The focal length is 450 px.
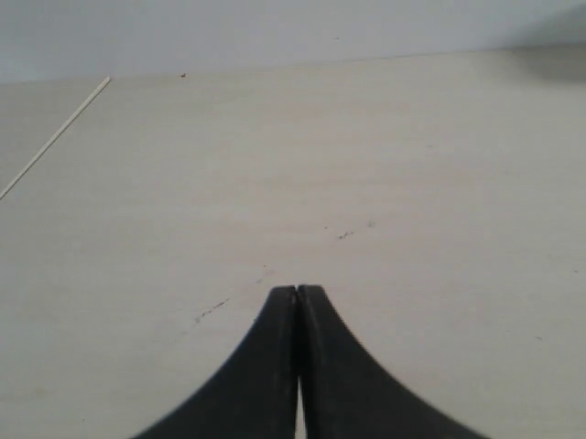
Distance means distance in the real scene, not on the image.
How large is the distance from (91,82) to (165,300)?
46.3 cm

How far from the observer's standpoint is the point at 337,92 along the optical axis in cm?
56.0

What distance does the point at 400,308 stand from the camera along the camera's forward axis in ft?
0.996

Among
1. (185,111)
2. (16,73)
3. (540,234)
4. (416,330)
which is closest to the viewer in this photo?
(416,330)

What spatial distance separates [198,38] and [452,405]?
54.2 cm

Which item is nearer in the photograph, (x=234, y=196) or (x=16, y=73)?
(x=234, y=196)

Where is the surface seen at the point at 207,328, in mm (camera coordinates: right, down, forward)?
(-57, 89, 309)

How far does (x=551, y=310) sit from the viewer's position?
0.291 m

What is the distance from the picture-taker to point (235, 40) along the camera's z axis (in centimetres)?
61.6

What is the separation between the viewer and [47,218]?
426 mm

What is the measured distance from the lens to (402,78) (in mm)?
572

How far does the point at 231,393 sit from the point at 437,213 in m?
0.330

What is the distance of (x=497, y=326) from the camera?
28.6 centimetres

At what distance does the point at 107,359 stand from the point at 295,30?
0.464m

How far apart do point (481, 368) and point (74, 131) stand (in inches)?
19.98

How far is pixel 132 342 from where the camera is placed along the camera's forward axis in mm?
307

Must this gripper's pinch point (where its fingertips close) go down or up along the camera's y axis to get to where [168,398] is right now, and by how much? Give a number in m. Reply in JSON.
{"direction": "down", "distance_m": 0.088}

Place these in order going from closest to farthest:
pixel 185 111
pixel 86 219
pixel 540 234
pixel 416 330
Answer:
pixel 416 330, pixel 540 234, pixel 86 219, pixel 185 111

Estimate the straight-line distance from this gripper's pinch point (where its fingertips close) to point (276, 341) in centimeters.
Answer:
3.3

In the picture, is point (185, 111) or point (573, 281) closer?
point (573, 281)

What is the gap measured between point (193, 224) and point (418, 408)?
34.6 centimetres

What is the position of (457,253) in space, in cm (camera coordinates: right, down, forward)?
(12.3, 4.1, 33.6)

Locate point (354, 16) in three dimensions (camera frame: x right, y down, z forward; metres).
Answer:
(0.081, -0.235, 0.581)

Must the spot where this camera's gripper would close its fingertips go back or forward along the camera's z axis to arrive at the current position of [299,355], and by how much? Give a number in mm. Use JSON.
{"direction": "back", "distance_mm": 20}

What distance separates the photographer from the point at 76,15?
24.06 inches

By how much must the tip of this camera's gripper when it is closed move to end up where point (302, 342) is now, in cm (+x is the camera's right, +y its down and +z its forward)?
(0.1, -0.1, -2.4)
